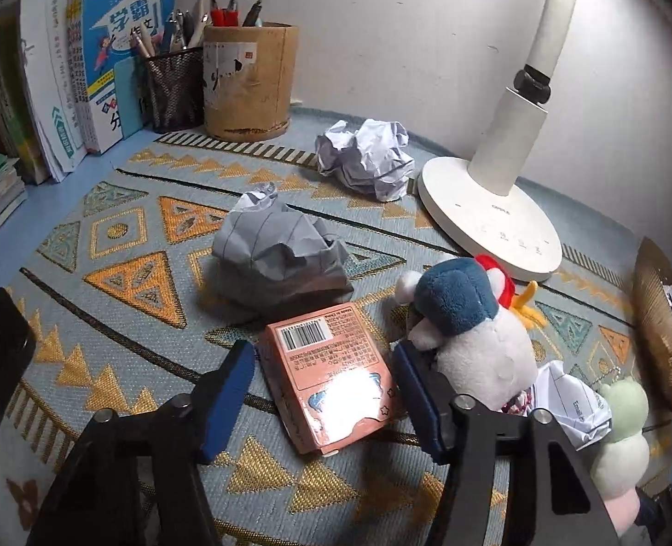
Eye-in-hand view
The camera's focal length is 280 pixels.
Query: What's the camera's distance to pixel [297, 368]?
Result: 10.4 cm
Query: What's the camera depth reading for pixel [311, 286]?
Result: 10.9 cm
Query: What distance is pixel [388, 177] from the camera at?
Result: 19.5 cm
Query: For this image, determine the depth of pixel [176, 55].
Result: 19.4 cm
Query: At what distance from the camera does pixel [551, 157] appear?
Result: 25.2 cm
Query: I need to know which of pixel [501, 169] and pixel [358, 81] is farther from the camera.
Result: pixel [358, 81]
